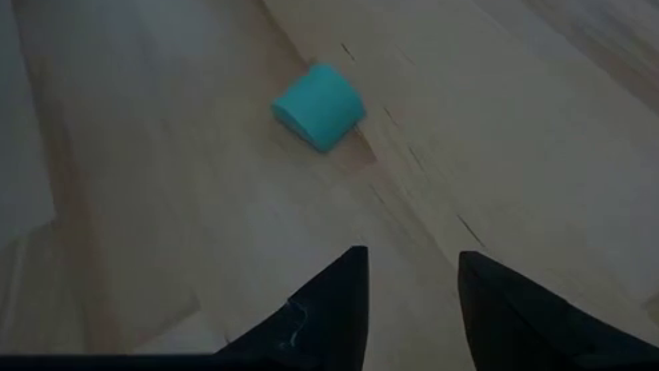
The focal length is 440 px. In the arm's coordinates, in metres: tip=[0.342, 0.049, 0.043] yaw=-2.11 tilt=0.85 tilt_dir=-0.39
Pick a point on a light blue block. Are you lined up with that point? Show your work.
Light blue block: pixel (318, 108)
Where the gripper would land if lowered vertically: (433, 313)
Offset right in the picture ≈ -0.045 m
Offset up in the picture ≈ 0.087 m
Picture right, in the arm's axes = (cos(yaw), sin(yaw)) = (cos(-2.11), sin(-2.11)) = (-0.513, -0.858)
Picture up, in the arm's axes = (-sin(yaw), cos(yaw)) = (0.858, -0.513)
Move = offset right · picture right + offset up · picture up = -0.045 · (-0.513, -0.858) + 0.087 · (0.858, -0.513) = (0.098, -0.006) m
Target = tip + move = (0.342, 0.049) + (0.098, -0.006) = (0.440, 0.043) m
Length of the move = √(0.098² + (-0.006)²) = 0.098 m
Lined up (within 0.02 m)? 0.098 ≥ 0.02, so no
